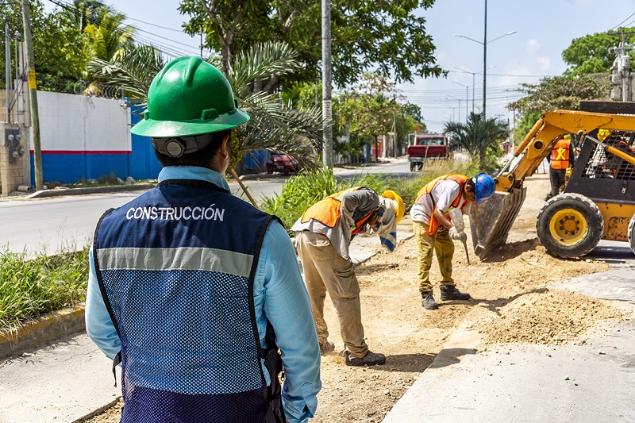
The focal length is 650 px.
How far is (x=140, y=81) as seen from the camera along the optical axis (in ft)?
29.1

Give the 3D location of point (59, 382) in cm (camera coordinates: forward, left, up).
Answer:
(472, 187, -124)

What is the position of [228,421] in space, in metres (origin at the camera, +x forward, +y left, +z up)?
(1.85, 0.25, -0.60)

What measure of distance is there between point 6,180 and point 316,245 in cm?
1703

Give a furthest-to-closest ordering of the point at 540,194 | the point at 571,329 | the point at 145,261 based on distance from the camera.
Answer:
the point at 540,194, the point at 571,329, the point at 145,261

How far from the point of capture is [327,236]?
5328 mm

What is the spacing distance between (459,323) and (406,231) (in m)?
6.35

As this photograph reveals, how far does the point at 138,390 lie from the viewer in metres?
1.94

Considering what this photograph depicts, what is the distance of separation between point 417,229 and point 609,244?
517 centimetres

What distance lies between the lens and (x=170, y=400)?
1.87 m

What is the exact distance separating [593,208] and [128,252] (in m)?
8.78

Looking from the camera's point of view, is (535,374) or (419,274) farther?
(419,274)

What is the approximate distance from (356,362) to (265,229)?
12.8 ft

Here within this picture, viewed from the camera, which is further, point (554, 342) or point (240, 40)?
point (240, 40)

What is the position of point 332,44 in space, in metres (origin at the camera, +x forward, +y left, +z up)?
(25.55, -0.61, 6.57)

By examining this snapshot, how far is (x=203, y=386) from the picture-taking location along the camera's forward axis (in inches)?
72.9

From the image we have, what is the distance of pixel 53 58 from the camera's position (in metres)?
25.8

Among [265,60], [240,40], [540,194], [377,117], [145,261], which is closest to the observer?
[145,261]

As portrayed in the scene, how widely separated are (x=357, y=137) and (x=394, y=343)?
43305 millimetres

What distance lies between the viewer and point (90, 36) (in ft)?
101

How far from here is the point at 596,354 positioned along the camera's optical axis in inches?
208

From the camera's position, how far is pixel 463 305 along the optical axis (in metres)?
7.59

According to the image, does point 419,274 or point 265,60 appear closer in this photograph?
point 419,274
